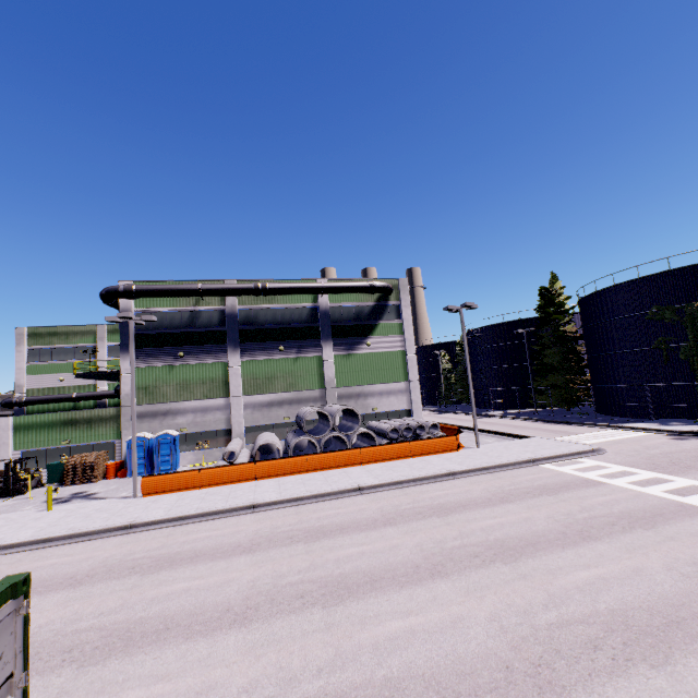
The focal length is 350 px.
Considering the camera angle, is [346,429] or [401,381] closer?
[346,429]

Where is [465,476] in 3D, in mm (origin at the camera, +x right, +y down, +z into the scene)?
(5996, 6559, 18016)

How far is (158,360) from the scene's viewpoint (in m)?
28.1

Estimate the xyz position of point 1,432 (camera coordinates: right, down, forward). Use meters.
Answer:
(-24.82, 5.96, 24.94)

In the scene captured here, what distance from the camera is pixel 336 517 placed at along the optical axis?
46.0 feet

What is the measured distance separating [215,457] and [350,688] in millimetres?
24890

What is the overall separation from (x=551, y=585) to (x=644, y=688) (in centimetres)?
288

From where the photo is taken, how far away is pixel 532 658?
6.28 metres

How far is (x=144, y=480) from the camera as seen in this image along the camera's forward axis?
1877 centimetres

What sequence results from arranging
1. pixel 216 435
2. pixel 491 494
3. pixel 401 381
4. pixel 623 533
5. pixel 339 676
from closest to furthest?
pixel 339 676 → pixel 623 533 → pixel 491 494 → pixel 216 435 → pixel 401 381

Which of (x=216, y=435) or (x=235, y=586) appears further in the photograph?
(x=216, y=435)

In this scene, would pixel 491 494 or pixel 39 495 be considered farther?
pixel 39 495

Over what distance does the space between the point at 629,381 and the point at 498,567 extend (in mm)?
30881

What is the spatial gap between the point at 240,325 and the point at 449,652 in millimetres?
27185

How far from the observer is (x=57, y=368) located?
132 feet

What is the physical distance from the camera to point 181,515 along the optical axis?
15117 millimetres

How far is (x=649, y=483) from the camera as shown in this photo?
14672 millimetres

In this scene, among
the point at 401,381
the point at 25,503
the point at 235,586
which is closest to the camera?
the point at 235,586

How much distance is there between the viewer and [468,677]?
5.99 meters

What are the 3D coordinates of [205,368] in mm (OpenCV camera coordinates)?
(-11872, 1580, 28891)

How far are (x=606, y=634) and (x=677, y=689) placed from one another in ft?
4.17

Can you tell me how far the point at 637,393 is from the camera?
101 ft

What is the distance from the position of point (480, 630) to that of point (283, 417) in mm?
24244
